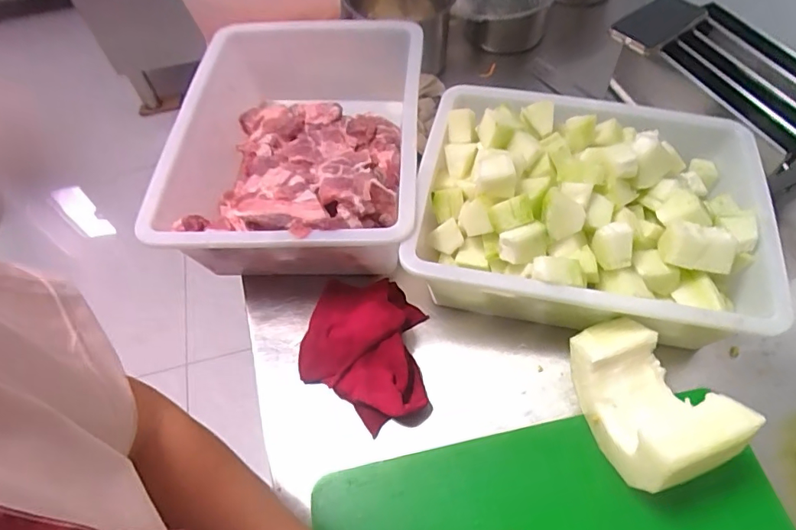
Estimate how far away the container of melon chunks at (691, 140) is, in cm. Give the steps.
Edge pixels: (400, 246), (793, 311)
Actual size ≈ 43.9 cm
Size in pixels = sqrt((793 - 400)^2 + (311 - 246)^2) = 398 px
Focal length ≈ 490 px
Distance = focal length * actual size / size in pixels = 490 * 43.9 / 398 = 54.0 cm
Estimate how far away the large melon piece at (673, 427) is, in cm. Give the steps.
Edge pixels: (570, 338), (725, 462)
Actual size ≈ 17.6 cm
Size in pixels = sqrt((725 - 570)^2 + (462 - 338)^2) = 198 px
Distance = focal length * actual size / size in pixels = 490 * 17.6 / 198 = 43.6 cm
